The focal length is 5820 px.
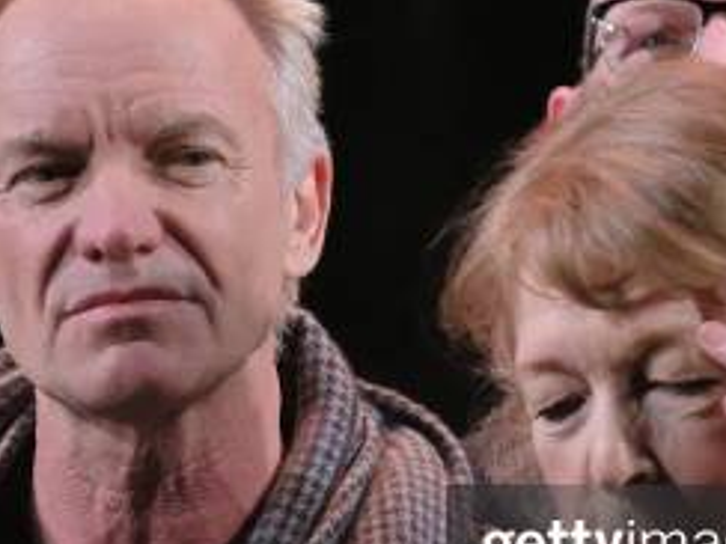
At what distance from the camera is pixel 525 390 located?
4.57 meters

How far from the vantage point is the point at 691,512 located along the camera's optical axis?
4.49 meters

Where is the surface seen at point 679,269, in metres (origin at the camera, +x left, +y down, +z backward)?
(-0.24, 0.00, -4.36)

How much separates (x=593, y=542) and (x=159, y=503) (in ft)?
2.17

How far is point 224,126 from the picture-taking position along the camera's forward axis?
16.9ft

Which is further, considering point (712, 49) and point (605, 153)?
point (712, 49)

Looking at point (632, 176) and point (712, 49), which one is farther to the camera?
point (712, 49)

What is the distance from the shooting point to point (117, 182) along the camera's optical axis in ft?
16.6

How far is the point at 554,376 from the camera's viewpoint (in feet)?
14.8

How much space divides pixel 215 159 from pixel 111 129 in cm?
11

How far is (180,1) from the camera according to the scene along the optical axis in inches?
203

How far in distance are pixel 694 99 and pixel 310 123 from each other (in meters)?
0.96

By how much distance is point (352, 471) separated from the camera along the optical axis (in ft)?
16.9

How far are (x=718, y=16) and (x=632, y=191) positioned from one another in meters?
1.14

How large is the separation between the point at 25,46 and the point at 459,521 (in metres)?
0.57

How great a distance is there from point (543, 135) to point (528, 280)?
25cm

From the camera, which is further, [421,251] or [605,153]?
[421,251]

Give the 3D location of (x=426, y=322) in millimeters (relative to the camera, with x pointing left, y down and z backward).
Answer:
(-61, 49, -5591)

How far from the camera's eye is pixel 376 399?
17.7 ft

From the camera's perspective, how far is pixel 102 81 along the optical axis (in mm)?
5075

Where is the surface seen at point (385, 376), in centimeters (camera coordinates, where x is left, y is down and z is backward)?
(-2, 10, -561)
